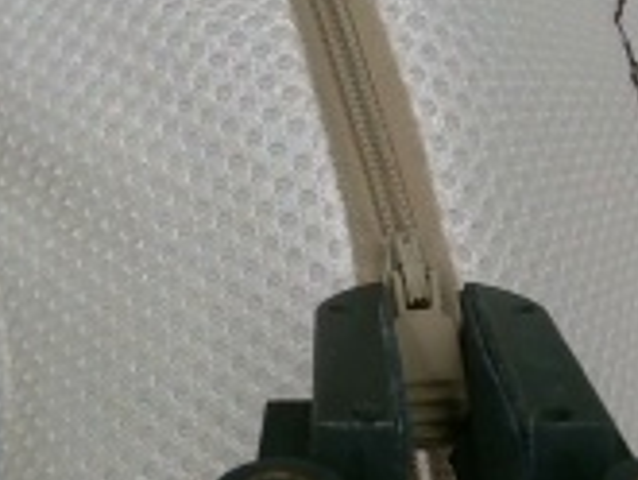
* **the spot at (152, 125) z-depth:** 11.5 centimetres
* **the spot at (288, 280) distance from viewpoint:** 10.3 centimetres
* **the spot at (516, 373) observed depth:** 8.0 centimetres
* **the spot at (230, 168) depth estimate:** 10.8 centimetres
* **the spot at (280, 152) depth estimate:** 10.7 centimetres
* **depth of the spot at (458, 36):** 14.3 centimetres
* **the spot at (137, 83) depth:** 11.9 centimetres
